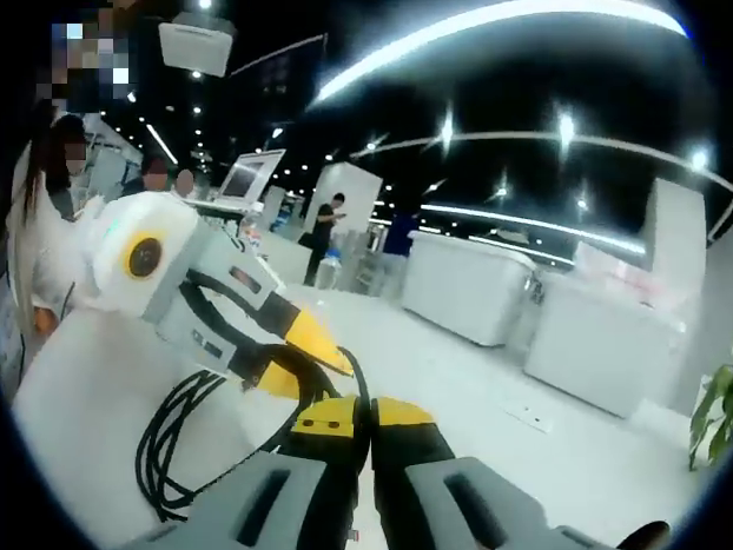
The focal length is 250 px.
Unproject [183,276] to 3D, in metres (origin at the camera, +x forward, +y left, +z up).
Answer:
(0.131, 0.120, -0.001)

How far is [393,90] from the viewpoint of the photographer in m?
2.563

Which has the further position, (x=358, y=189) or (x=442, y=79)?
(x=358, y=189)

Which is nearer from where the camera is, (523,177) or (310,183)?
(523,177)

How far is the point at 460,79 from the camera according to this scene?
1.971 m

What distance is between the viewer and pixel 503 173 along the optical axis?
3.381 meters

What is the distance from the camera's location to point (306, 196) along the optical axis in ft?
17.547

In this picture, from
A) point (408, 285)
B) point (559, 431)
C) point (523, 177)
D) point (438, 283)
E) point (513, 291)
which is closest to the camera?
point (559, 431)

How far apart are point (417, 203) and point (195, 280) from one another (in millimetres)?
5154

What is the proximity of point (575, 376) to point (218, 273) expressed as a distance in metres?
0.639

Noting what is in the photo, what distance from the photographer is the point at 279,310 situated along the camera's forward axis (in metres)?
0.142

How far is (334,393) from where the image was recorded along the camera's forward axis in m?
0.134

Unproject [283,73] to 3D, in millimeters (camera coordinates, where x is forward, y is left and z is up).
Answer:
(668, 319, 756)

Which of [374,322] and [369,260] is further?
[369,260]

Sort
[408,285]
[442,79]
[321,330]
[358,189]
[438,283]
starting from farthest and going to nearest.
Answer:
[358,189] > [442,79] > [408,285] > [438,283] > [321,330]

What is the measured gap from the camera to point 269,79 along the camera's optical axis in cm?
70.6

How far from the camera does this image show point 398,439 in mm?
68

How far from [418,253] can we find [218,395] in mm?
734

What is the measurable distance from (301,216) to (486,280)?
5.174 meters

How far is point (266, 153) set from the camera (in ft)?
2.720

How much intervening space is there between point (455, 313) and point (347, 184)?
4.681 meters

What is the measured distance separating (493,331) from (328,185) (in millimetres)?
4789

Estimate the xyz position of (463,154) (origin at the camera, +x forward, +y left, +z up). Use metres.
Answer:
(3.487, -1.562, 1.959)
